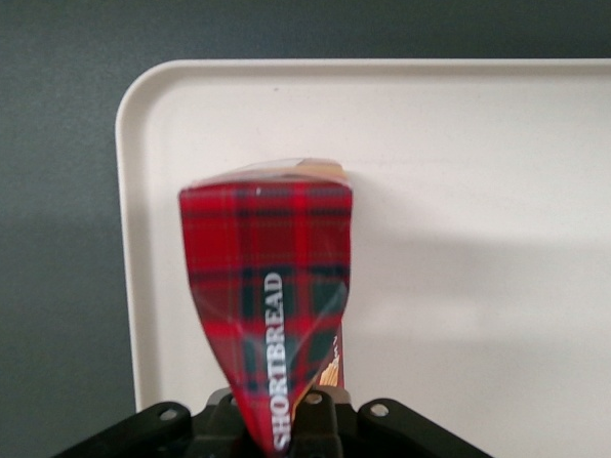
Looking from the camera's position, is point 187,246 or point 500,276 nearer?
point 187,246

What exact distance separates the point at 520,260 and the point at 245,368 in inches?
7.11

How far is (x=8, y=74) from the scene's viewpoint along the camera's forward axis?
0.659 ft

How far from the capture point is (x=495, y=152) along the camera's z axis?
208 mm

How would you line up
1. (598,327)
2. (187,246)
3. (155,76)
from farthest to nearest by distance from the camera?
(598,327), (155,76), (187,246)

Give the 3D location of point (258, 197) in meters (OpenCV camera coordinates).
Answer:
(-0.010, -0.007, 0.087)

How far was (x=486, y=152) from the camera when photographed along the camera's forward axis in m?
0.208

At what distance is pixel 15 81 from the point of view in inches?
7.92

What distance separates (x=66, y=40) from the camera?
0.200 m

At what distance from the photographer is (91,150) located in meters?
0.206

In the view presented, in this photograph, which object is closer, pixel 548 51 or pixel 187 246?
pixel 187 246

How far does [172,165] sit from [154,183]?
0.014 meters

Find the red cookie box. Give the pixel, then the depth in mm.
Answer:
[272,320], 91 mm

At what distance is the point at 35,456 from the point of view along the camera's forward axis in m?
0.222

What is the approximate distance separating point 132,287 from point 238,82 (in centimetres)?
11.7

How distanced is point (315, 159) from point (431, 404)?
153mm

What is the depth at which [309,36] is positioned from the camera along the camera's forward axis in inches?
7.98

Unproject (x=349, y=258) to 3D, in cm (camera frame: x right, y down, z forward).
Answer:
(1.0, 0.7, 9.5)
